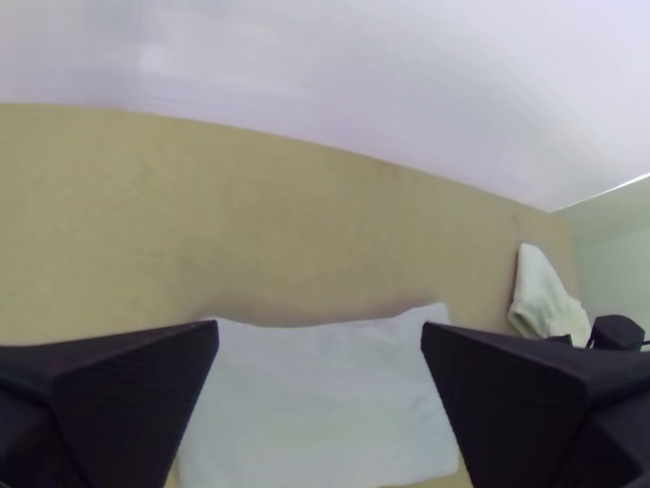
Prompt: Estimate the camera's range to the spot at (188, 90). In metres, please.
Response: 0.428 metres, roughly.

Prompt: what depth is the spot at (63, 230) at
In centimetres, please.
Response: Estimated at 24.1 centimetres.

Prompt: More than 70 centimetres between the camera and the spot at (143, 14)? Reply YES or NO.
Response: NO

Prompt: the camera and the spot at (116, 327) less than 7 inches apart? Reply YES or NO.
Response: NO

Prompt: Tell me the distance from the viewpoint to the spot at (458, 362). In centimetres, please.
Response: It's about 8.5 centimetres away.

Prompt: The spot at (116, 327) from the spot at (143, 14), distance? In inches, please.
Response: The distance is about 13.2 inches.

